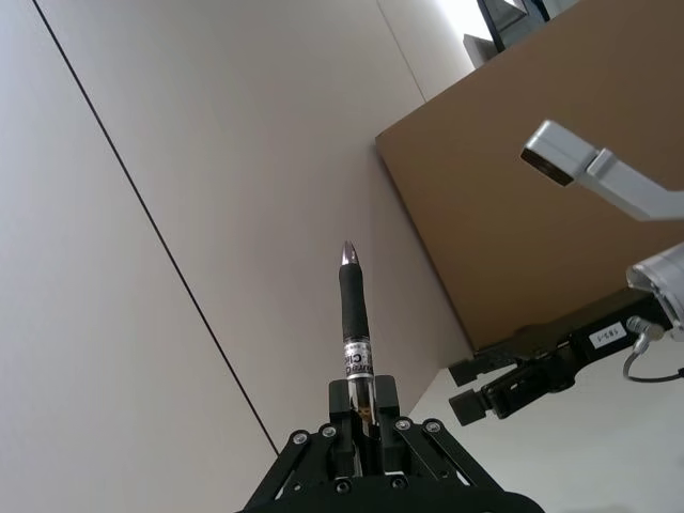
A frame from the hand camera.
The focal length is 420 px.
Q: please estimate depth for pixel (637,327)
In meters, please. Just the number.
A: 0.288
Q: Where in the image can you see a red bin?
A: No red bin in this image.
Q: Which has the larger depth value, pixel (584,99) or pixel (467,448)?
A: pixel (584,99)
